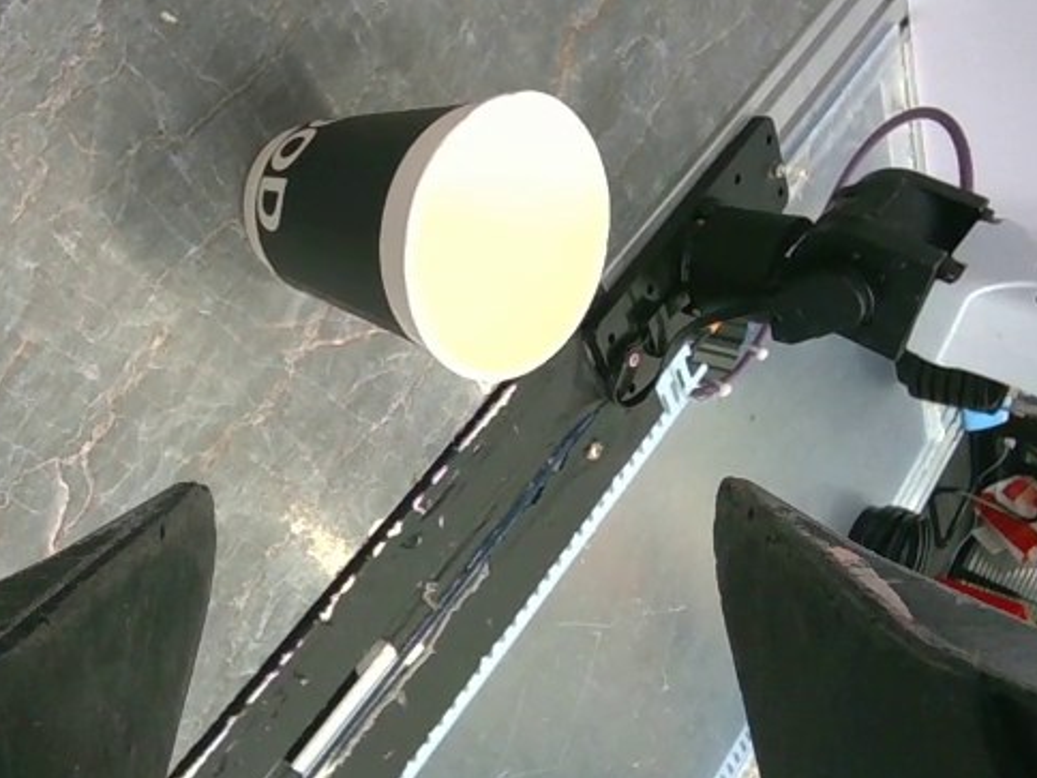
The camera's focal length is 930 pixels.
| the matt dark paper cup breadth | 7.7 cm |
| longest extent of the matt dark paper cup | 11.7 cm |
